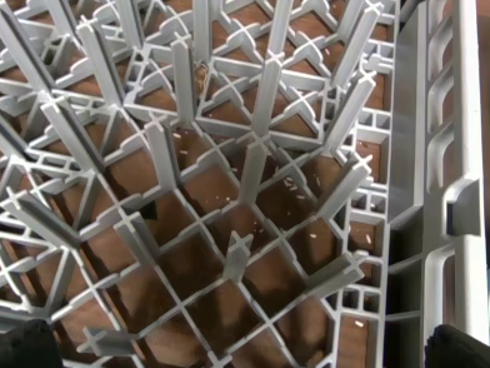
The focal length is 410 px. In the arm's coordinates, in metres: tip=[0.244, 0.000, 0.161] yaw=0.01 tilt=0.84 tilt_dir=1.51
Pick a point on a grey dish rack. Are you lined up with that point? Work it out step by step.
Grey dish rack: at (401, 268)
Spot straight below the gripper: (218, 354)
Offset right in the image ~ 0.108 m
Offset up in the image ~ 0.049 m
Image right, in the arm's axes = (cos(yaw), sin(yaw)) = (cos(0.01), sin(0.01)) = (1.000, 0.010)
Image up, in the arm's axes = (-sin(yaw), cos(yaw)) = (-0.010, 1.000)
Move = offset right * image right + offset up * image up = 0.108 * (1.000, 0.010) + 0.049 * (-0.010, 1.000) = (0.108, 0.050) m
New position = tip + move = (0.244, 0.000) + (0.108, 0.050) = (0.352, 0.050) m
Distance to move = sqrt(0.108**2 + 0.050**2) = 0.119 m
Lined up (within 0.02 m)? 0.119 >= 0.02, so no
